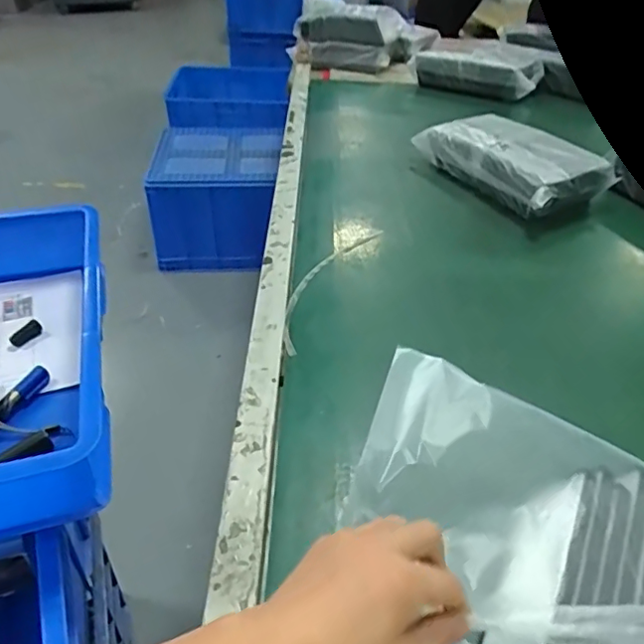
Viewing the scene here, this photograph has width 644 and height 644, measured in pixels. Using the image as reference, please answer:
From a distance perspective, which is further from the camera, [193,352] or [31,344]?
[193,352]

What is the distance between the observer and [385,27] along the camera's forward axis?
62.87 inches

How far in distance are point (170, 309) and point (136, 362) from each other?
22.5cm

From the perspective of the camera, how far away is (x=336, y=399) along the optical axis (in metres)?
0.630

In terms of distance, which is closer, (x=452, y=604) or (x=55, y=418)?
(x=452, y=604)

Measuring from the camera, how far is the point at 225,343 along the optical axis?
1.824 metres

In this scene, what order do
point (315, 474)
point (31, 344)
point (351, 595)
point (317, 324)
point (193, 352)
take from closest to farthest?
point (351, 595) < point (315, 474) < point (31, 344) < point (317, 324) < point (193, 352)

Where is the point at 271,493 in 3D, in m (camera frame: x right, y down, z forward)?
(-0.048, 0.163, 0.529)

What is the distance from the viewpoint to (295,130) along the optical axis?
3.829 feet

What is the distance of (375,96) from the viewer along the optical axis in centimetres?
144.6

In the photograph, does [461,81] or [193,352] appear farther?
[193,352]

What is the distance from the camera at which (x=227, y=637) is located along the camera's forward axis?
0.994 ft

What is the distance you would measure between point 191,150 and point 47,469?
1.680 metres

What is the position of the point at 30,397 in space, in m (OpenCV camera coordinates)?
(-0.295, 0.076, 0.562)

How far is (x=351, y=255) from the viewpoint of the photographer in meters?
0.835

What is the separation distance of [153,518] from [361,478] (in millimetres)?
1614

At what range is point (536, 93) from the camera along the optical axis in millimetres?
1389

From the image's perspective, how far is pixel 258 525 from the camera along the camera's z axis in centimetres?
49.9

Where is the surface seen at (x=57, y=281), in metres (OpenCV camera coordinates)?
(-0.339, -0.052, 0.710)

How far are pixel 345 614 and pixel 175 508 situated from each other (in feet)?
5.567

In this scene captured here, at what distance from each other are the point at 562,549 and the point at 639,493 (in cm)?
9.5

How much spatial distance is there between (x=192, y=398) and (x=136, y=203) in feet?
2.958

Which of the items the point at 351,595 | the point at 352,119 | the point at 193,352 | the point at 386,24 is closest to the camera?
the point at 351,595
